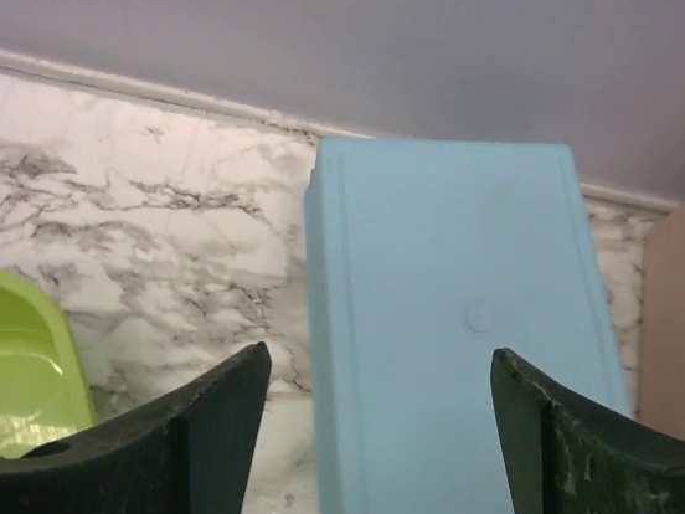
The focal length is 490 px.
| L/R offset to the green container located at (44,391) | left: 234 millimeters |
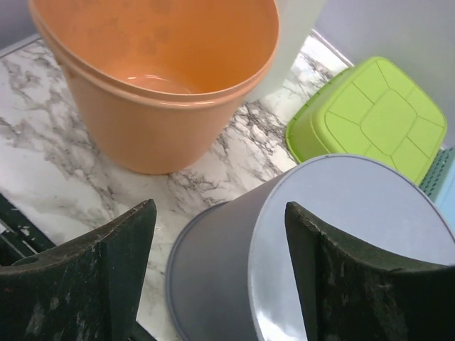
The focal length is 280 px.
| L/R offset to the orange container located at (160,72) | left: 118 millimeters |
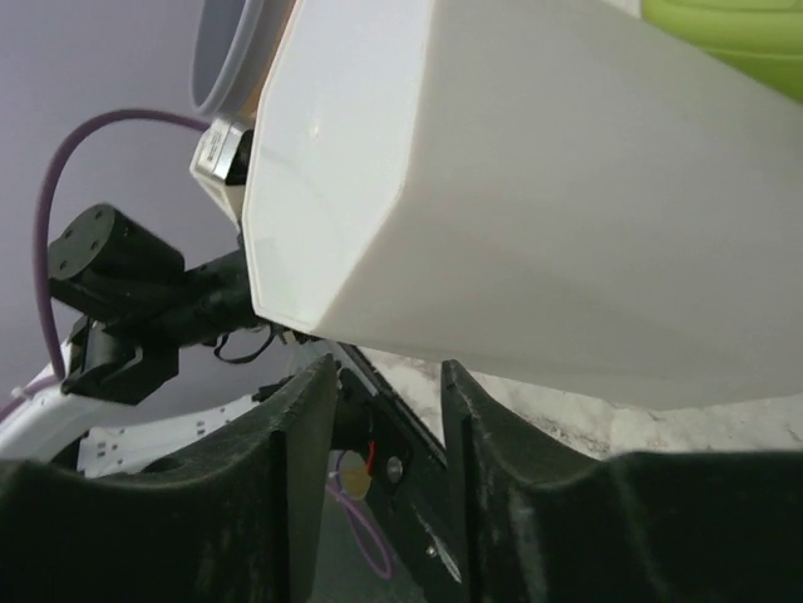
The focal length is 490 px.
| L/R offset to the green container located at (750,34) | right: 196 millimeters |
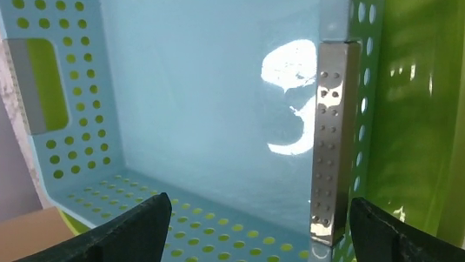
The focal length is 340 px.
| L/R offset to the blue basket located at (184,49) | left: 62 millimeters |
